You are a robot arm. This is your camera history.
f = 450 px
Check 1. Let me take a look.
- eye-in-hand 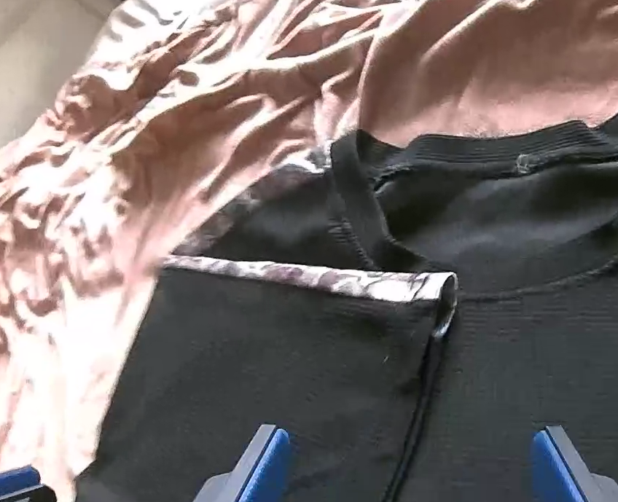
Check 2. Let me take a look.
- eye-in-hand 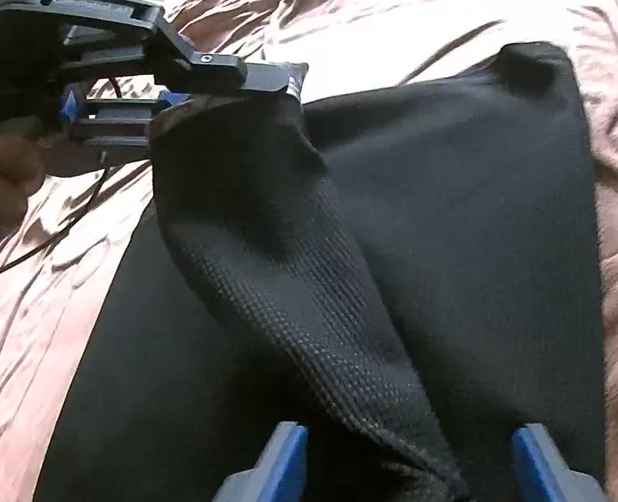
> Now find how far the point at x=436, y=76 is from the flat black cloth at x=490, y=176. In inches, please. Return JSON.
{"value_in": 6.7}
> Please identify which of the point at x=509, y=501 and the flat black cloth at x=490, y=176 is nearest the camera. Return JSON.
{"value": "point at x=509, y=501"}
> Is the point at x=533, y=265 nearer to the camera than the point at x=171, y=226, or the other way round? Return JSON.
{"value": "point at x=533, y=265"}
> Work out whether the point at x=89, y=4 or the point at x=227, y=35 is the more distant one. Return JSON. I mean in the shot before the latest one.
{"value": "point at x=89, y=4"}
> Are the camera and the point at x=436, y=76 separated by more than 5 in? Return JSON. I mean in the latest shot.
{"value": true}
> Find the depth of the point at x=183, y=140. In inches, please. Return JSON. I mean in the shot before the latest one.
{"value_in": 15.5}
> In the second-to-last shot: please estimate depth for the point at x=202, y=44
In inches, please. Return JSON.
{"value_in": 22.8}
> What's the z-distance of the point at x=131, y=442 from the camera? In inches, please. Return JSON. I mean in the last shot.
{"value_in": 7.5}
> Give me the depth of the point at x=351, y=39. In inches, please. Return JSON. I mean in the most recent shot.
{"value_in": 17.1}
